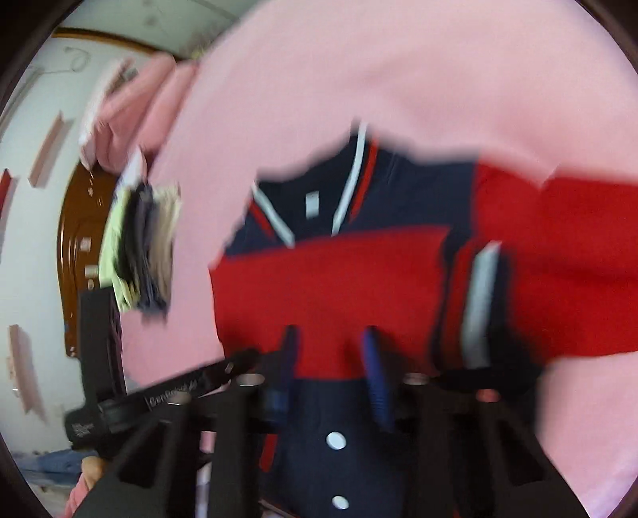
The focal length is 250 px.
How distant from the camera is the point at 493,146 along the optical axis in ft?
0.639

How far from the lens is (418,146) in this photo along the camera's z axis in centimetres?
24.4
